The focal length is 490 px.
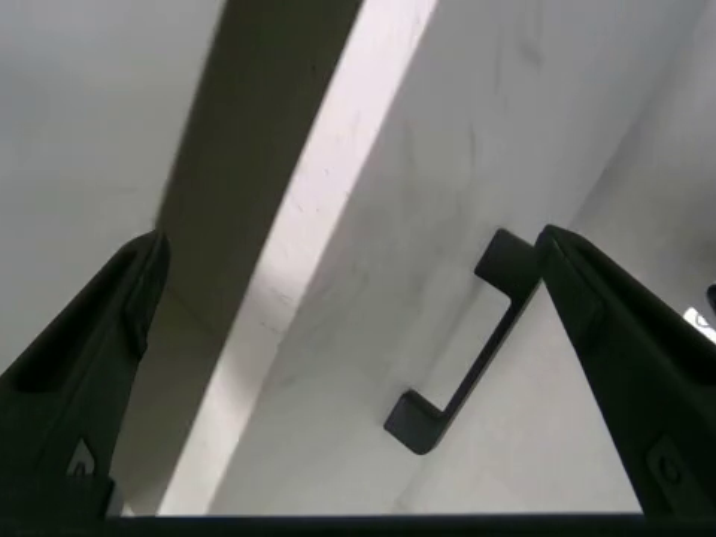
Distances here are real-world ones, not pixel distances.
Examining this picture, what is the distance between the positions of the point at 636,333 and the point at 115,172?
12.8cm

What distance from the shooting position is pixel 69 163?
119 millimetres

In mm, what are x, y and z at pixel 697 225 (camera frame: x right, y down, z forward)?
(342, -43, 520)

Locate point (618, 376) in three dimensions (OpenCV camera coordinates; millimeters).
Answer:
(50, 21, 99)

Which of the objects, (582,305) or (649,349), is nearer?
(649,349)

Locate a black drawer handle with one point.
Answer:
(481, 364)

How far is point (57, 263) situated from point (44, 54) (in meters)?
0.054

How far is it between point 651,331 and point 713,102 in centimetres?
54.2

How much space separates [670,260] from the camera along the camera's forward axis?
1.747ft

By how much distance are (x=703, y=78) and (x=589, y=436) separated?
1.301ft

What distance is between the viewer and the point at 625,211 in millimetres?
554

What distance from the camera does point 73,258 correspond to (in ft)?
0.435

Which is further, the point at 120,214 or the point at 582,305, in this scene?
the point at 120,214

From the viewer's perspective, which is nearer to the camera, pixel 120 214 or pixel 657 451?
pixel 657 451

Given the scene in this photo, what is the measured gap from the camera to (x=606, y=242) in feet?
1.848

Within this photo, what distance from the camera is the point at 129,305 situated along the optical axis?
0.094 meters

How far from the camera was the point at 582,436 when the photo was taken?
0.579 meters

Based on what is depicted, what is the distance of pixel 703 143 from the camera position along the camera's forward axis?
51.7cm
